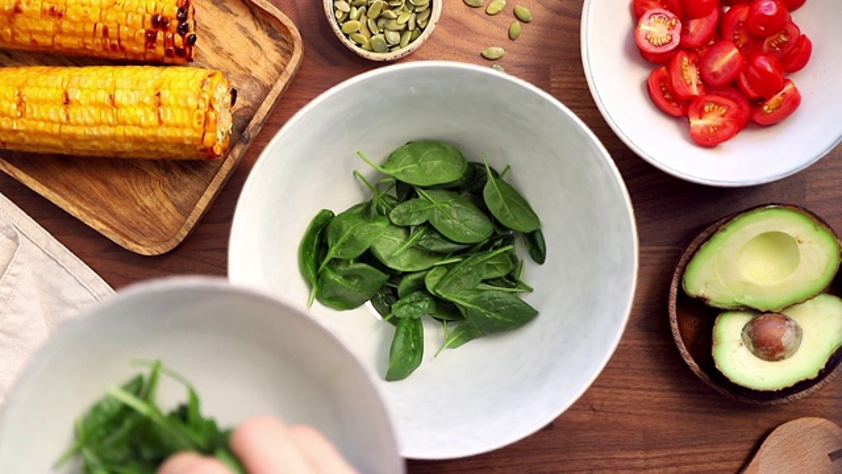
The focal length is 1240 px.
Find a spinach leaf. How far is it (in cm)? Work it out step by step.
Position in the image: (422, 162)
Edge pixels: (362, 158), (467, 162)
Apparent span = sqrt((467 - 362)**2 + (162 - 158)**2) = 105 px
Actual span ~ 6.5 cm
Depth = focal length * actual span / apparent span = 1240 * 6.5 / 105 = 76.8 cm
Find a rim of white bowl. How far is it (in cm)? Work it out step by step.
Position in the image: (532, 88)
Edge pixels: (334, 88), (603, 369)
Apparent span = sqrt((603 - 334)**2 + (369 - 88)**2) = 389 px
Actual span ~ 22.8 cm
Depth = focal length * actual span / apparent span = 1240 * 22.8 / 389 = 72.7 cm
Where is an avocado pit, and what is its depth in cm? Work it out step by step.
Position in the image: (772, 336)
Edge pixels: (742, 335), (801, 337)
Apparent span = sqrt((801 - 742)**2 + (337 - 335)**2) = 59 px
Actual span ~ 3.7 cm
Depth = focal length * actual span / apparent span = 1240 * 3.7 / 59 = 77.8 cm
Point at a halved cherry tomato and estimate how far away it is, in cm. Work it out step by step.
Position in the image: (778, 105)
Edge pixels: (755, 121), (797, 91)
Apparent span = sqrt((797 - 755)**2 + (121 - 91)**2) = 52 px
Actual span ~ 3.3 cm
Depth = focal length * actual span / apparent span = 1240 * 3.3 / 52 = 78.7 cm
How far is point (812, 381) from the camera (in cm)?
77.7
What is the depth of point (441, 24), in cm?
81.5
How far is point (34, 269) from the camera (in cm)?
81.7
